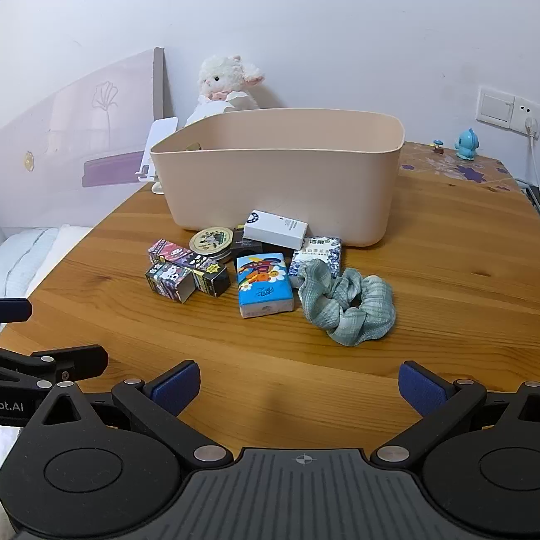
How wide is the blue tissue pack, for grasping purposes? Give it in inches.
2
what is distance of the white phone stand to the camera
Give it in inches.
18
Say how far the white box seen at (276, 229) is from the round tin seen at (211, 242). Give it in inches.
3
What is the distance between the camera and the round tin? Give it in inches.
13
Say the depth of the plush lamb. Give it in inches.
21
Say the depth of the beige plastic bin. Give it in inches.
11
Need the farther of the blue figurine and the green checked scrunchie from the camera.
blue figurine
